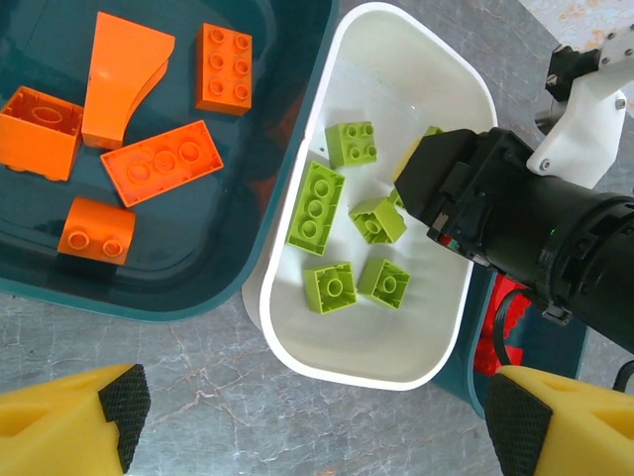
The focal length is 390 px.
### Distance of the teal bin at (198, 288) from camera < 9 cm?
Nope

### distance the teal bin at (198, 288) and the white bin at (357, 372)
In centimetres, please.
11.2 cm

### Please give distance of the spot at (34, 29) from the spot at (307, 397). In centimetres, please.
29.3 cm

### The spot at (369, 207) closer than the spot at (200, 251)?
Nope

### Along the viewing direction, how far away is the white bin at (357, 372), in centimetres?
24.7 cm

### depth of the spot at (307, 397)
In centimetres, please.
30.0 cm

